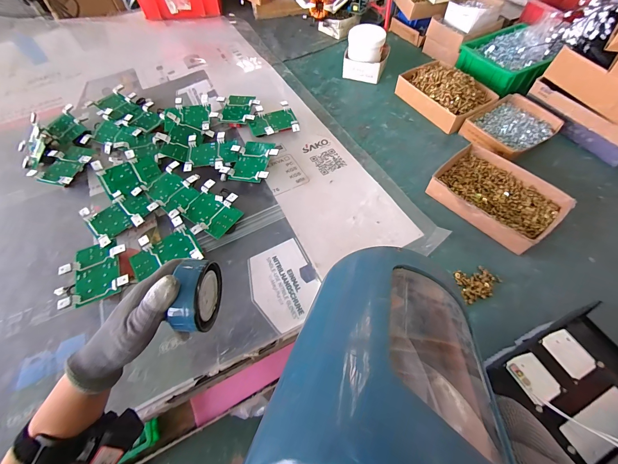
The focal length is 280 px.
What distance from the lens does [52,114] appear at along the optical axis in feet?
2.33

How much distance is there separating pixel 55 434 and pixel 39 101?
3.161 ft

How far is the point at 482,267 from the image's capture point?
489mm

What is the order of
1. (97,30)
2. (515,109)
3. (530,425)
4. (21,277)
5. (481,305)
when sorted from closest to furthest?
(530,425) → (481,305) → (21,277) → (515,109) → (97,30)

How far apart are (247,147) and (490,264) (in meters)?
0.54

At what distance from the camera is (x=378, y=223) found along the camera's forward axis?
21.47 inches

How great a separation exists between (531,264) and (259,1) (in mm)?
1123

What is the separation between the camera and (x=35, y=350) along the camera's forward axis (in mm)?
440

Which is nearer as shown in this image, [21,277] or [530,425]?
[530,425]

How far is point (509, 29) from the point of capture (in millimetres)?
782

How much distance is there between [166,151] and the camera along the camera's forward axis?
630 millimetres

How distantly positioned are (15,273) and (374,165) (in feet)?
2.41

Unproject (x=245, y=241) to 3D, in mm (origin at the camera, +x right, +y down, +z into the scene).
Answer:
(-123, 18, 539)

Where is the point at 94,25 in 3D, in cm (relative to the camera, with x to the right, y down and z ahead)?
(-80.5, -77.6, 104.1)

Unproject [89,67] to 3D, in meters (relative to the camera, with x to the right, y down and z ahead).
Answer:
(-0.684, -0.510, 0.863)

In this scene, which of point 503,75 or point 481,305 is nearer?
point 481,305

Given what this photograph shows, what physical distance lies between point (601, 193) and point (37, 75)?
1.56m

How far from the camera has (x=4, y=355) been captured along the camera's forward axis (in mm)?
440

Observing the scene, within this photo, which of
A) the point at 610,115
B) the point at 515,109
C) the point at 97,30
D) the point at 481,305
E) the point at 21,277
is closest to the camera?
the point at 481,305

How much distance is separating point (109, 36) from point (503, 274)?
1.40 m

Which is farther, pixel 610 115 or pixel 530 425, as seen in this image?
pixel 610 115

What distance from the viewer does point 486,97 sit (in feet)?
2.21

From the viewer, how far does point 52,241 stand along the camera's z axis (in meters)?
0.55
